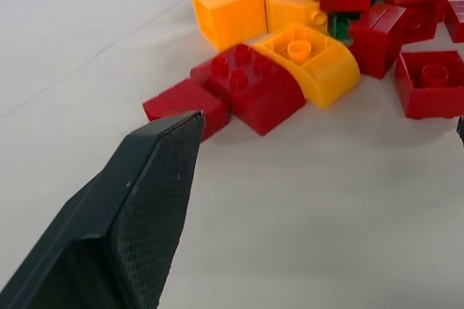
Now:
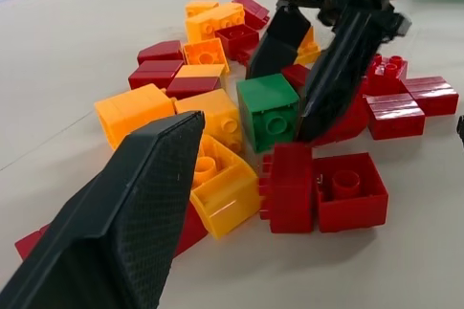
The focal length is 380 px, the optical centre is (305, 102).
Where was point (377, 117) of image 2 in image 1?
[460, 20]
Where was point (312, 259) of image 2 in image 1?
[399, 139]
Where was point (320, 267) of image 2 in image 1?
[407, 145]
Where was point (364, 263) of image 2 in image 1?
[447, 146]
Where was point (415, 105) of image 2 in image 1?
out of view
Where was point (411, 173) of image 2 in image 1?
out of view
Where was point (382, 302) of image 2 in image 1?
out of view
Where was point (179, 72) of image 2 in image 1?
out of view
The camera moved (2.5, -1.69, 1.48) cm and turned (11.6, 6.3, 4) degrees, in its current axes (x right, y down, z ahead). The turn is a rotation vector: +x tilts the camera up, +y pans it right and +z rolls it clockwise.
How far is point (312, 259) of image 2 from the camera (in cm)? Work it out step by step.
In image 1: (399, 139)
Lens distortion: small
Corrected for the turn = (399, 139) rotated by (-11.6, -6.3, -4) degrees = (363, 212)
Parallax in x = 363 − 312 = 51 px
Pixels from centre = 363 − 305 = 58 px
Depth = (focal length × move right − pixels from centre × move ahead) ÷ parallax = (380 × 2.5 − 58 × 1.48) ÷ 51 = (950 − 85.84) ÷ 51 = 864.16 ÷ 51 = 16.9 cm
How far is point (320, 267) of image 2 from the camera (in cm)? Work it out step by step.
In image 1: (407, 145)
Lens distortion: small
Corrected for the turn = (407, 145) rotated by (-11.6, -6.3, -4) degrees = (372, 218)
Parallax in x = 372 − 320 = 52 px
Pixels from centre = 372 − 305 = 67 px
Depth = (focal length × move right − pixels from centre × move ahead) ÷ parallax = (380 × 2.5 − 67 × 1.48) ÷ 52 = (950 − 99.16) ÷ 52 = 850.84 ÷ 52 = 16.4 cm
